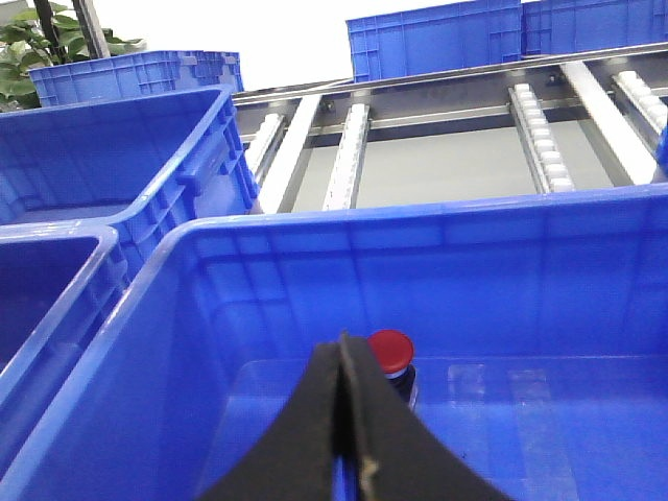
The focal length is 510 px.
Which has the larger depth value, the point at 464,85 or the point at 300,241?
the point at 464,85
Camera distance of the point at 636,426?
0.381 m
Camera distance of the point at 16,403?
0.305 m
Could you tell me how far apart the point at 46,445 and the point at 205,419 really are?
0.171 m
Between the point at 636,426 and the point at 16,403, how far is it?
0.419 m
